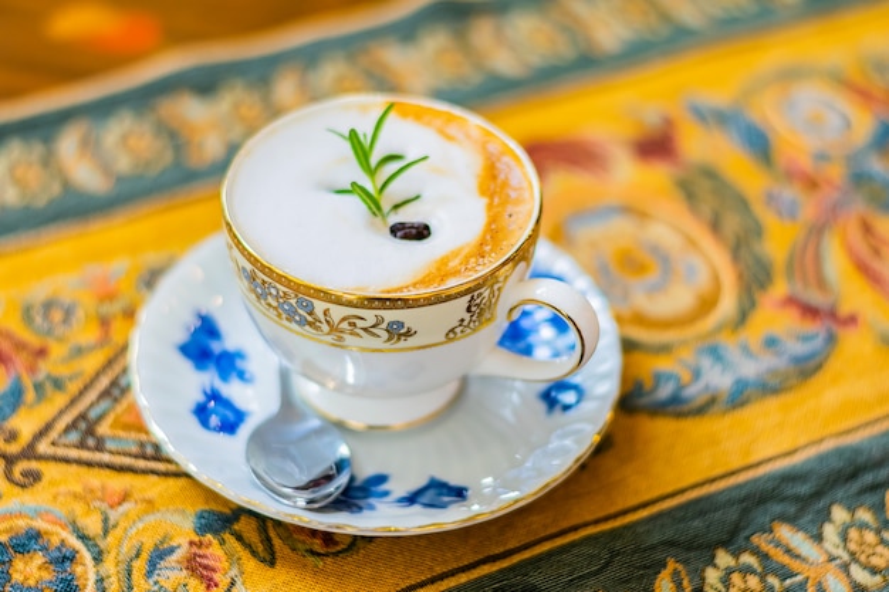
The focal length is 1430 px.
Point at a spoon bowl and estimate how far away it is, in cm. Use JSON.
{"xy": [298, 453], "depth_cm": 41.0}
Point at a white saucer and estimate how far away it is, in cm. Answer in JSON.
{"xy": [385, 464], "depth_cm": 42.0}
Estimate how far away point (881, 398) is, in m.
0.459
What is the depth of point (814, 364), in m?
0.470
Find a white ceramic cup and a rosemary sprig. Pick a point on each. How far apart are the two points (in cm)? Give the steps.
White ceramic cup: at (398, 330), depth ≈ 39.3 cm
Rosemary sprig: at (375, 169), depth ≈ 41.7 cm
Offset in the image plane ≈ 4.7 cm
Depth offset = 41.7 - 39.3 = 2.4 cm
Total distance = √(offset in the image plane² + depth offset²) = √(4.7² + 2.4²) = 5.3 cm
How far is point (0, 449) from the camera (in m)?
0.425
